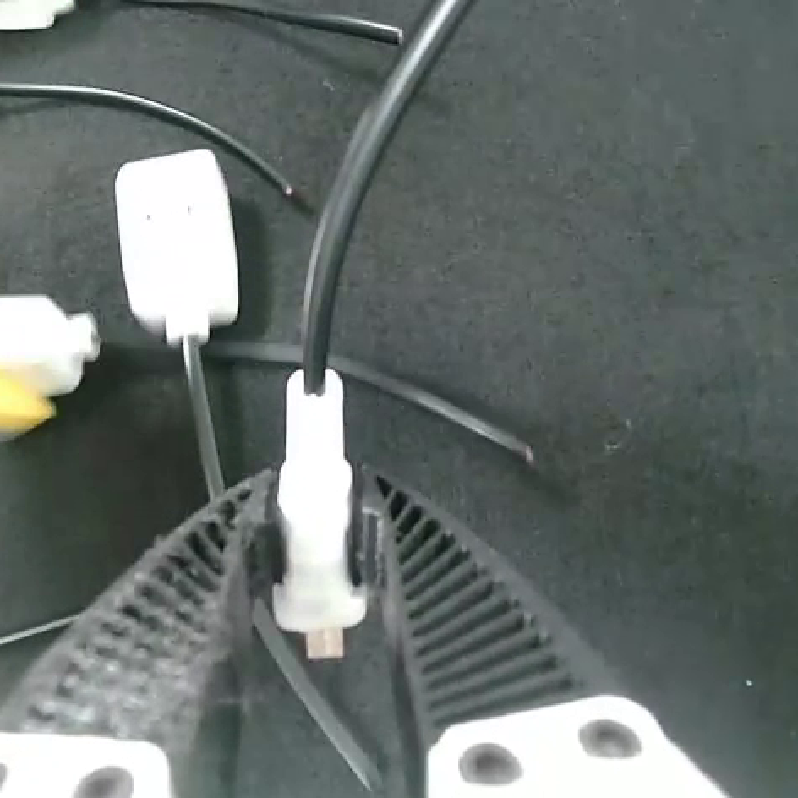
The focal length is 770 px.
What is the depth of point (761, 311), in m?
0.202
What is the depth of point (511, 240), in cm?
21.9
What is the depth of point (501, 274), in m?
0.217
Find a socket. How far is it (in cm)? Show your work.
Position in the image: (178, 237)
Endpoints: (120, 255), (234, 241)
Size in the image = sqrt((234 - 120)^2 + (255 - 241)^2) = 115 px
Physical size: about 3.2 cm
Distance from the camera = focal length * physical size / size in the image = 770 * 3.2 / 115 = 21.4 cm
